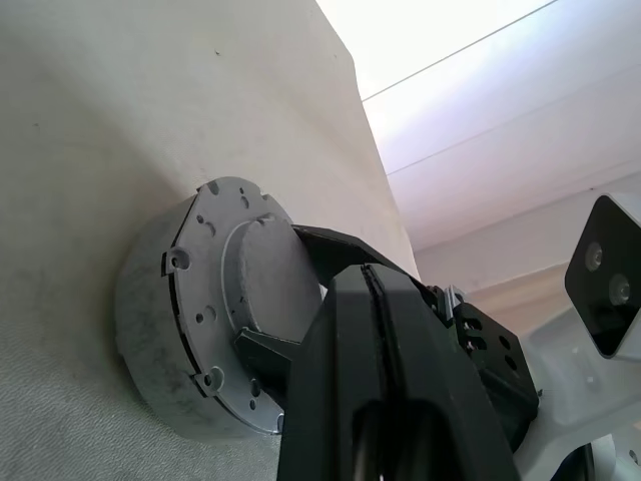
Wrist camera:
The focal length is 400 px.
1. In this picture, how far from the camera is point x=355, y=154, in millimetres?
541
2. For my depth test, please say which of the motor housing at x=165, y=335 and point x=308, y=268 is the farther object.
point x=308, y=268
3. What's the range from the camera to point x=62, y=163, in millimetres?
130
